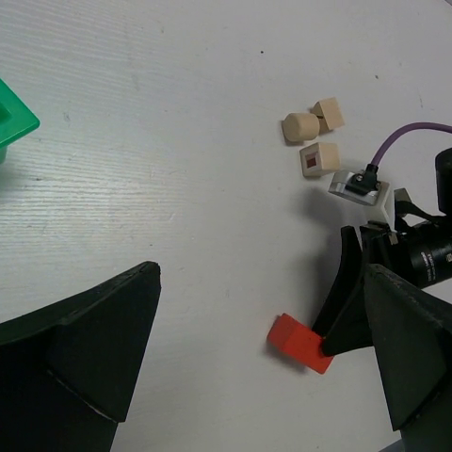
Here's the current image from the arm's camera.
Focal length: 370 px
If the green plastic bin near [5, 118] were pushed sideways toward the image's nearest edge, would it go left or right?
left
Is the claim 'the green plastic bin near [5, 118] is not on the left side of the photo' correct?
no
